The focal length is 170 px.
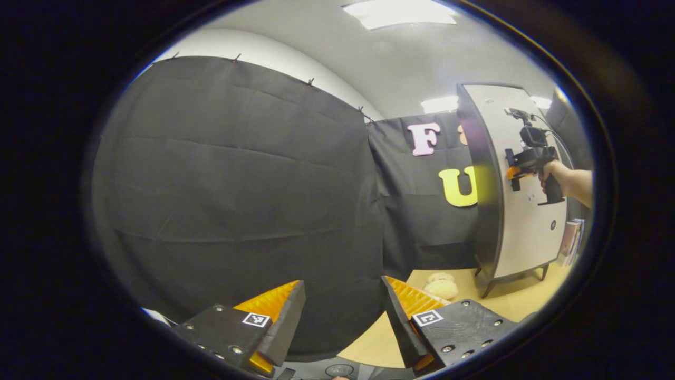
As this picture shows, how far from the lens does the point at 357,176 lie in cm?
130.9

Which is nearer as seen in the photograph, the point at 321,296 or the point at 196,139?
the point at 196,139

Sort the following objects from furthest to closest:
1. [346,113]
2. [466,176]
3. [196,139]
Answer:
[346,113] > [466,176] > [196,139]

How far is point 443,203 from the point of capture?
1.153m

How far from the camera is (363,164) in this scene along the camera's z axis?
1.424m

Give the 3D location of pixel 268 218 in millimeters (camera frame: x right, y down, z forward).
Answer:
(-314, 148, 734)

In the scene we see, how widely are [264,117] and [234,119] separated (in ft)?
0.601

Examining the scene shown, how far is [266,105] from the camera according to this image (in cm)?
79.8

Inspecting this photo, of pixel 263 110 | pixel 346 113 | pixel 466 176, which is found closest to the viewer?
pixel 263 110

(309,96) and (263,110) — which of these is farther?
(309,96)

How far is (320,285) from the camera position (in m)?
0.831

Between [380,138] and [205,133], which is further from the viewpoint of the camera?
[380,138]

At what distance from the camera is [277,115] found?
2.811 feet

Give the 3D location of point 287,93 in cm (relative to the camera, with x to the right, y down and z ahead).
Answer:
(-32.7, -73.2, 92.4)

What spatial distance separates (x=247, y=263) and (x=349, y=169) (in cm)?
97.1

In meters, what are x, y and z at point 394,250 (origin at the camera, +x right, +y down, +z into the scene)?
(0.491, 0.576, 1.286)

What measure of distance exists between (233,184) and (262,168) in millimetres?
179

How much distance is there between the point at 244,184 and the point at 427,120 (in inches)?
65.35

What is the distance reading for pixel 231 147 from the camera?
0.641 m

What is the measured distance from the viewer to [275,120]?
839 millimetres

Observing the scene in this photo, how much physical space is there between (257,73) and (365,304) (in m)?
2.008

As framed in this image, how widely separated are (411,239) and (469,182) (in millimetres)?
724

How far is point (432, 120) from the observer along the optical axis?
133.8 cm
